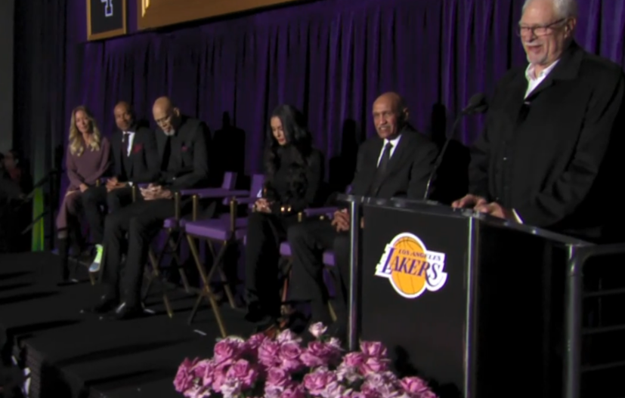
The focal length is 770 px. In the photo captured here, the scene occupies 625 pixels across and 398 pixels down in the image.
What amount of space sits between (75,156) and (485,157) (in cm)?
403

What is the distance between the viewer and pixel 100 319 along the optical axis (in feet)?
15.1

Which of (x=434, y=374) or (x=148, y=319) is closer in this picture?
(x=434, y=374)

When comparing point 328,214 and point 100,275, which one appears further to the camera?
point 100,275

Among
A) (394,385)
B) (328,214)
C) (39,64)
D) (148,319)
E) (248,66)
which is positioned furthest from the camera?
(39,64)

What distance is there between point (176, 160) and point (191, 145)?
16cm

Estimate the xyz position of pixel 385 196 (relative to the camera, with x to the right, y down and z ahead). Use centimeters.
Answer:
(35, -1, 368)

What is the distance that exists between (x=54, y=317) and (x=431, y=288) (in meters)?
3.28

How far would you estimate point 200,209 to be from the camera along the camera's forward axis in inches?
184

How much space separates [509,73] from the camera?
2664 millimetres

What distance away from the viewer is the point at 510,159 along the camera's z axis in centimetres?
248

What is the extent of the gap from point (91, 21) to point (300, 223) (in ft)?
14.6

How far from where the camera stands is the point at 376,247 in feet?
7.22

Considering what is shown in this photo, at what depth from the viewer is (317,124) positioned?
4.95 metres

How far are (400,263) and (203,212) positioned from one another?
2.71 meters

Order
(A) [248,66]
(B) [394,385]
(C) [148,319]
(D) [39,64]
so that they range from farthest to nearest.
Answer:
(D) [39,64], (A) [248,66], (C) [148,319], (B) [394,385]

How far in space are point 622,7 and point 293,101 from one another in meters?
2.42

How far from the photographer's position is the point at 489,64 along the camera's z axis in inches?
152

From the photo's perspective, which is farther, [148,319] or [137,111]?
[137,111]

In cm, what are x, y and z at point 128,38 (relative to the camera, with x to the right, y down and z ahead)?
(-166, -145, 709)

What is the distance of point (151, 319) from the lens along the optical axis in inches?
183

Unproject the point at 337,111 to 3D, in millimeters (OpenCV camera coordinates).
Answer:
(154, -541, 4786)

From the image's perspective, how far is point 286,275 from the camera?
4.35 m
